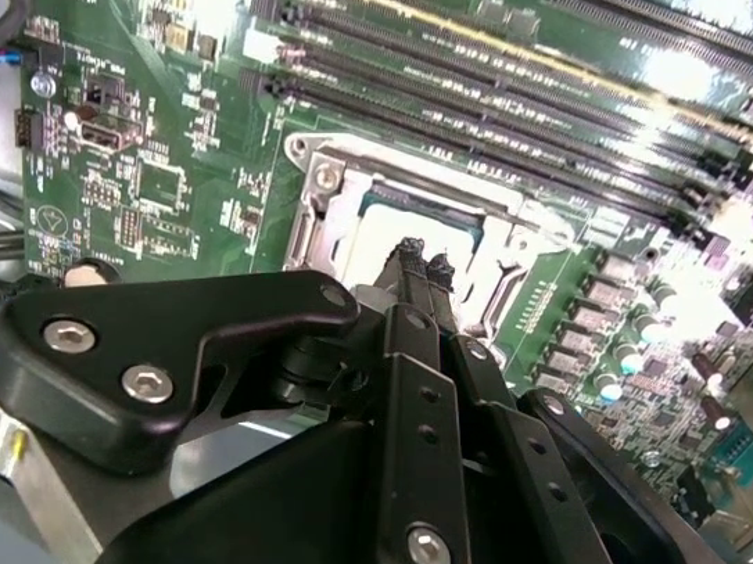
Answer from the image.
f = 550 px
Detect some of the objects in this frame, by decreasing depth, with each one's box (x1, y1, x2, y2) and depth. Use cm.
1. cylindrical capacitor: [594, 374, 623, 403]; 20.8 cm
2. cylindrical capacitor: [700, 395, 731, 431]; 20.8 cm
3. cylindrical capacitor: [614, 342, 645, 376]; 20.1 cm
4. cylindrical capacitor: [691, 352, 724, 389]; 20.0 cm
5. cylindrical capacitor: [634, 313, 667, 344]; 19.4 cm
6. cylindrical capacitor: [652, 284, 680, 316]; 18.8 cm
7. black RAM slot: [262, 76, 685, 224]; 17.8 cm
8. black RAM slot: [301, 44, 686, 204]; 17.2 cm
9. black RAM slot: [284, 6, 702, 161]; 16.0 cm

